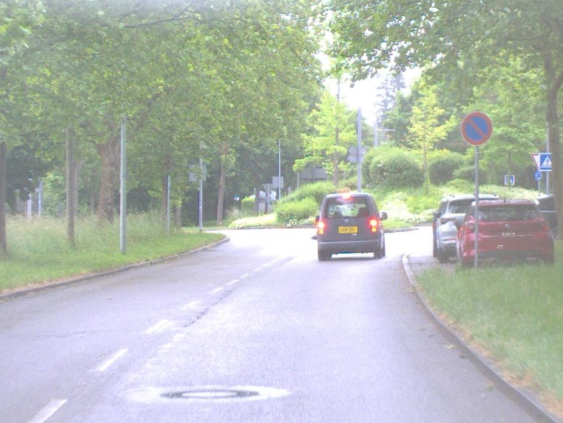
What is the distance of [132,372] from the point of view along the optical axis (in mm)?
19268

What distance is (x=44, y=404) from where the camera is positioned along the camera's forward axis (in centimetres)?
1691

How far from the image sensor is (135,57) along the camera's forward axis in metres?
50.8

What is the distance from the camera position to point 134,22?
165ft

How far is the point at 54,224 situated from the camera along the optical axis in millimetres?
65516

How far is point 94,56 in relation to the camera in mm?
51508

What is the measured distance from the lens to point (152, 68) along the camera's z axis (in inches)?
2112

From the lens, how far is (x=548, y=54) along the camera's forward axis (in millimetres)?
15380
